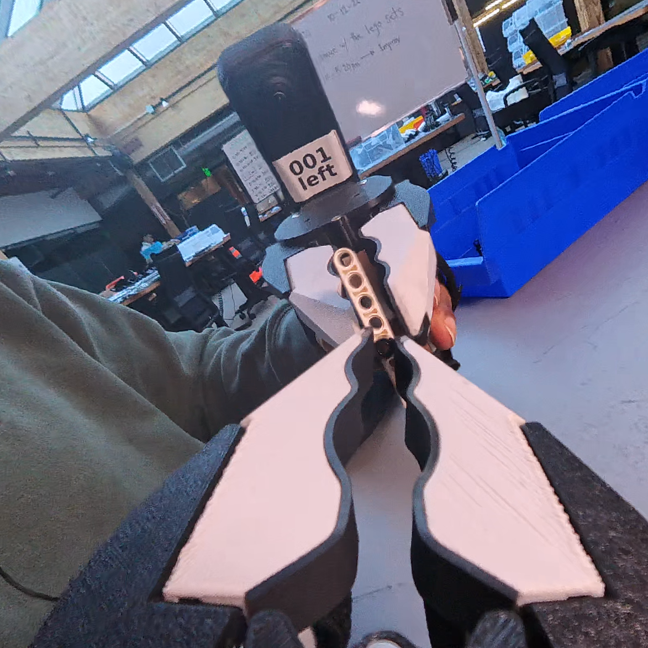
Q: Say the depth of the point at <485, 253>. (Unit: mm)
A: about 413 mm
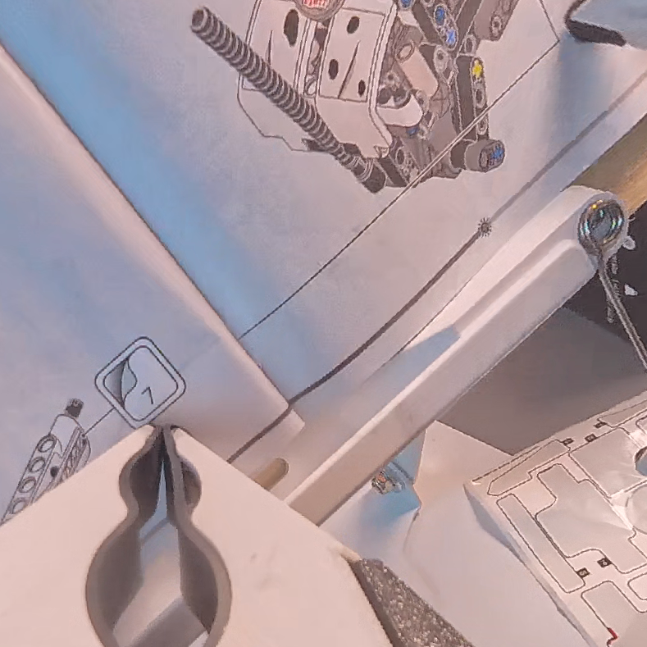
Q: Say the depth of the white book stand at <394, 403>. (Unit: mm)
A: about 153 mm
